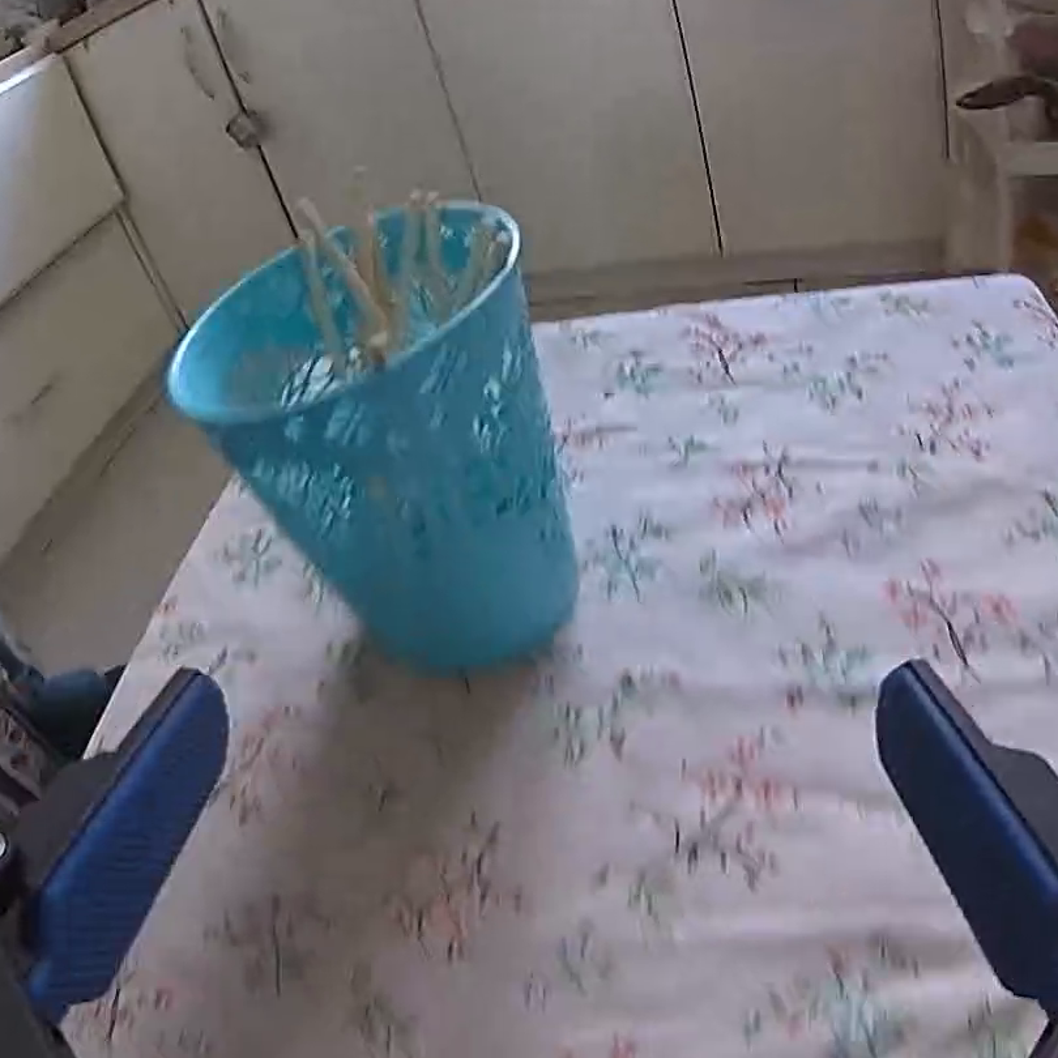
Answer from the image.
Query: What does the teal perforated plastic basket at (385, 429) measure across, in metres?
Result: About 0.112 metres.
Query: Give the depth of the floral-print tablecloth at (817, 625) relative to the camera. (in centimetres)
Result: About 30.0 centimetres.
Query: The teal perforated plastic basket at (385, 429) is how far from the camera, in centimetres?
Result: About 23.3 centimetres.
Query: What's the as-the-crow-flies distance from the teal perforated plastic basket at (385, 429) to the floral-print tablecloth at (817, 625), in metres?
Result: About 0.183 metres.
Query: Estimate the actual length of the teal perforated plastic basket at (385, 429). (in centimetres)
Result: About 17.8 centimetres.
